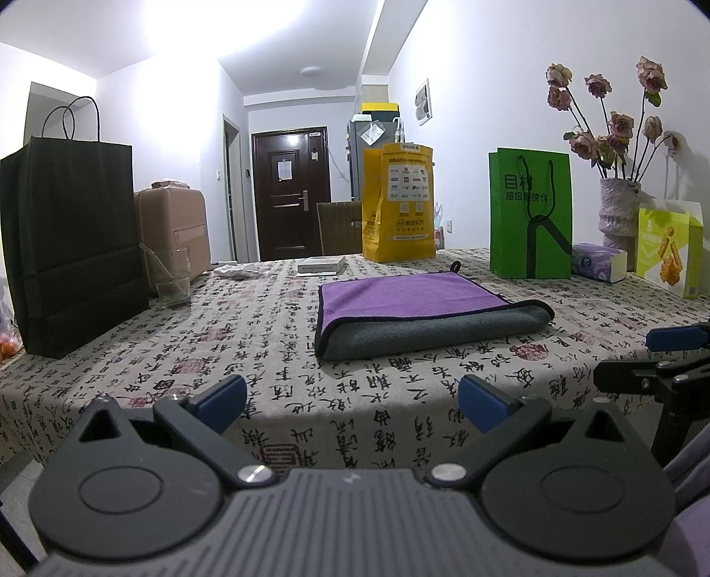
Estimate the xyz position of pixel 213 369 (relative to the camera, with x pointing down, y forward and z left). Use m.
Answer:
(0.078, 0.326, 0.150)

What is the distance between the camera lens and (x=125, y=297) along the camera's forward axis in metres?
0.489

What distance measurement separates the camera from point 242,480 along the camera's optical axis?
5.6 cm

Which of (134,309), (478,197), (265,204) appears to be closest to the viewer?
(134,309)

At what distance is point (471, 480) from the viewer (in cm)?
5.6

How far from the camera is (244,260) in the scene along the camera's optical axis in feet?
14.101

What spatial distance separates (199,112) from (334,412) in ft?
10.721

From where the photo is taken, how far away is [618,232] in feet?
2.074

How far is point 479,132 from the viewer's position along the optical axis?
1572 millimetres

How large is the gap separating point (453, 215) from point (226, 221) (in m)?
2.561

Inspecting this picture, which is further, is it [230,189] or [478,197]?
[230,189]

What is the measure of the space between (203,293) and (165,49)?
3.343m

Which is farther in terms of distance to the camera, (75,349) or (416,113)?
(416,113)

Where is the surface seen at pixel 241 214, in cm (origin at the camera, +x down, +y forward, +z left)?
(-110.7, 419.9, 152.2)

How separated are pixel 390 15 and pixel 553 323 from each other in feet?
9.619

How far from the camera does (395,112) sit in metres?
3.174

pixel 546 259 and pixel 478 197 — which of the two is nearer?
pixel 546 259

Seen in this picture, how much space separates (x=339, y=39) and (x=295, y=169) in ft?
7.257

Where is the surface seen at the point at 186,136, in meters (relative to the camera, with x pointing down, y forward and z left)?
(-1.494, 2.555, 1.567)

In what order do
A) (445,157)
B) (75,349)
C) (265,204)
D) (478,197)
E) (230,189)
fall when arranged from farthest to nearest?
(265,204) → (230,189) → (445,157) → (478,197) → (75,349)

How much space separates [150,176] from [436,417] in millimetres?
3316

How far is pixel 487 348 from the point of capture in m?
0.338

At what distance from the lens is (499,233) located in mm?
630
